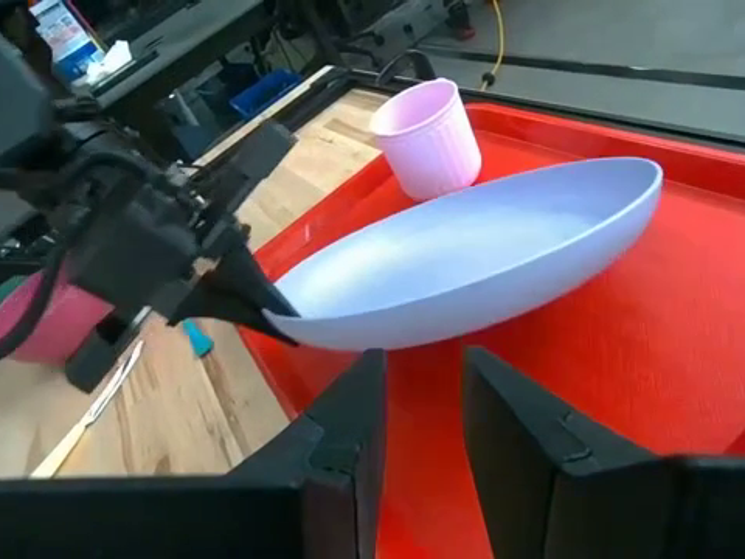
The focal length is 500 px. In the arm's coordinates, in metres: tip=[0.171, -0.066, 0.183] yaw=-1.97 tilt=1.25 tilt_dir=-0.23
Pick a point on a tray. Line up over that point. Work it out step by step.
Tray: pixel (696, 348)
Going straight down, the gripper lands: below the image
Error right in the image ≈ 0.097 m
Error up in the image ≈ 0.121 m
Image right, in the arm's axes = (cos(yaw), sin(yaw)) = (cos(-1.97), sin(-1.97)) = (-0.389, -0.921)
Image up, in the arm's axes = (-sin(yaw), cos(yaw)) = (0.921, -0.389)
Move = error right × image right + error up × image up = 0.097 × (-0.389, -0.921) + 0.121 × (0.921, -0.389) = (0.074, -0.136) m
New position = tip + move = (0.171, -0.066) + (0.074, -0.136) = (0.245, -0.202) m
Distance to move = √(0.074² + (-0.136)²) = 0.155 m
Lined up before the move (within 0.02 m)? 0.155 ≥ 0.02, so no
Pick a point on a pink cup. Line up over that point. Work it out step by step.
Pink cup: pixel (441, 134)
Going straight down, the gripper lands: below the image
Error right in the image ≈ -0.005 m
Error up in the image ≈ 0.339 m
Image right, in the arm's axes = (cos(yaw), sin(yaw)) = (cos(-1.97), sin(-1.97)) = (-0.389, -0.921)
Image up, in the arm's axes = (-sin(yaw), cos(yaw)) = (0.921, -0.389)
Move = error right × image right + error up × image up = -0.005 × (-0.389, -0.921) + 0.339 × (0.921, -0.389) = (0.314, -0.127) m
New position = tip + move = (0.171, -0.066) + (0.314, -0.127) = (0.485, -0.193) m
Distance to move = √(0.314² + (-0.127)²) = 0.339 m
Lined up before the move (within 0.02 m)? 0.339 ≥ 0.02, so no
